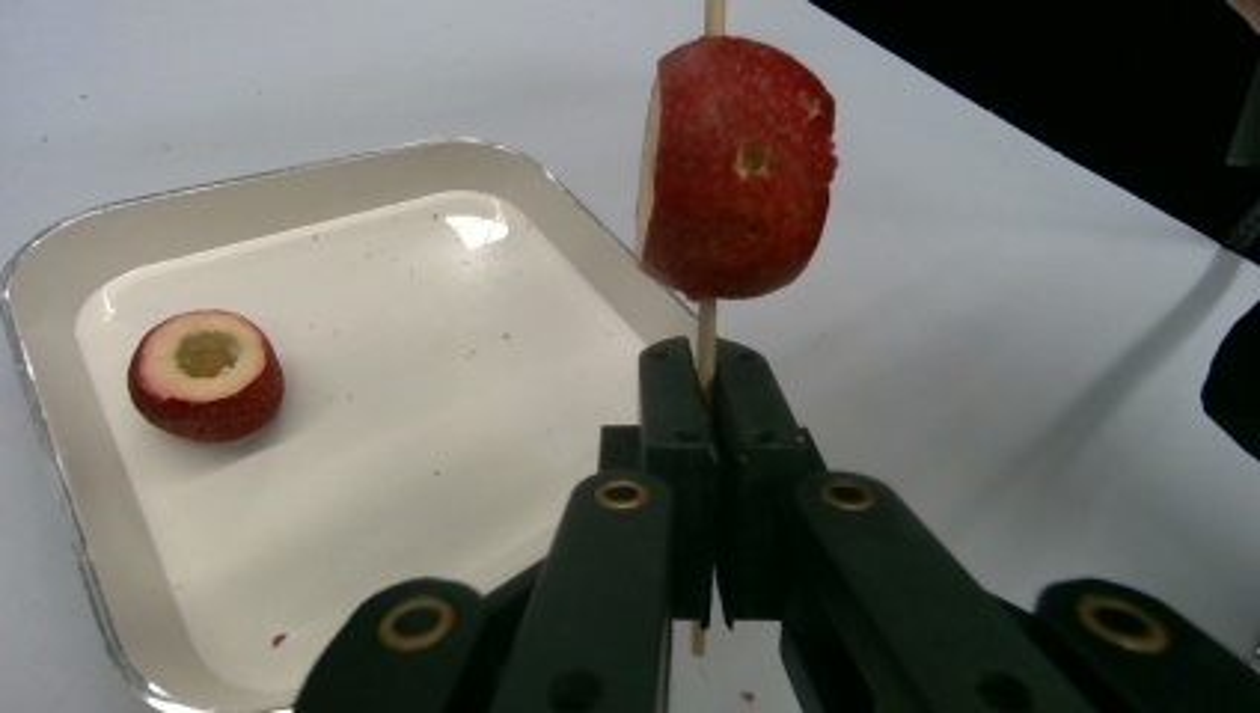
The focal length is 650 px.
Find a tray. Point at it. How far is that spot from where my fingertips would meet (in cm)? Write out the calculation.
Where the fingertips would meet: pixel (685, 399), depth ~ 11.4 cm
Tray: pixel (456, 307), depth ~ 19.8 cm
Forward = object depth - fingertip depth = 19.8 - 11.4 = 8.4 cm
Right of the fingertips ~ -6.3 cm
Down from the fingertips ~ -2.3 cm
Distance = sqrt(forward**2 + right**2 + down**2) = sqrt(8.4**2 + (-6.3)**2 + (-2.3)**2) = 10.7 cm
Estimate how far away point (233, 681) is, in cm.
12.3
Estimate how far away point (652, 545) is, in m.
0.06
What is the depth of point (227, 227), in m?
0.19
